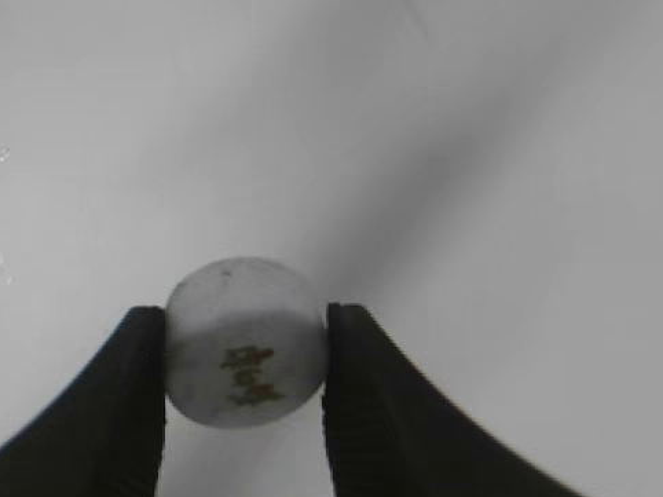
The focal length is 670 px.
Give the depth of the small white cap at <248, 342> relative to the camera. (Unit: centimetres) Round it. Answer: 10 centimetres.
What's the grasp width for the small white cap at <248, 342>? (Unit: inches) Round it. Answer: 1 inch.
